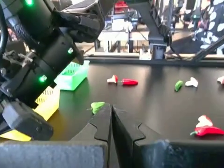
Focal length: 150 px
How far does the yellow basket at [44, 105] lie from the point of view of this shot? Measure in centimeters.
about 31.1 cm
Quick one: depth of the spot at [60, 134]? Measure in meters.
about 0.301 m
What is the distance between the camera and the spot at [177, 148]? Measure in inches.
about 1.4 in
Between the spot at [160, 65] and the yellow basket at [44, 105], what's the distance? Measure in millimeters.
about 505 mm
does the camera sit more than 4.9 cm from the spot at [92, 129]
yes
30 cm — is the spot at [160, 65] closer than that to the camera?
no
